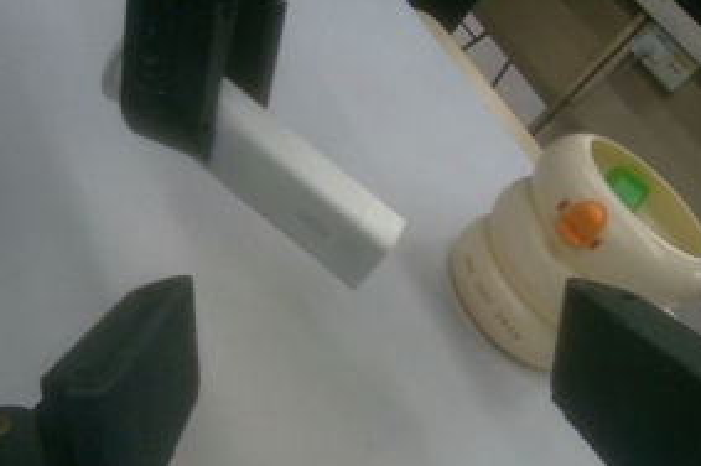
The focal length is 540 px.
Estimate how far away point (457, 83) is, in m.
0.500
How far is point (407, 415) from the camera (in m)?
0.241
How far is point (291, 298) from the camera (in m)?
0.247
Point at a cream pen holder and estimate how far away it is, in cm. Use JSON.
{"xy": [590, 219], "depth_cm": 23.9}
